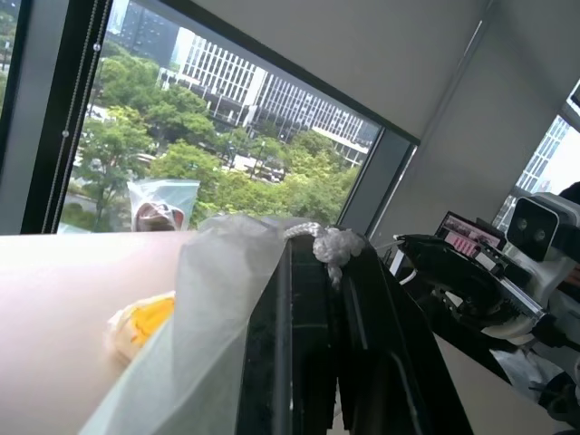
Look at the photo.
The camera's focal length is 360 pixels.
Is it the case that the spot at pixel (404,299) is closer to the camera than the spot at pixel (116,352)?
Yes
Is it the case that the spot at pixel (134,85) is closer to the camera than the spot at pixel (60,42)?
No
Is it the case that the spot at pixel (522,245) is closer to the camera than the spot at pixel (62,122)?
Yes
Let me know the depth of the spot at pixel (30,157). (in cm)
70.4 centimeters
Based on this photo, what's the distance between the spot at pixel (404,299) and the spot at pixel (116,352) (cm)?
38.2 centimeters
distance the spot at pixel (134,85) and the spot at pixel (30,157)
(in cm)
34.4 centimeters
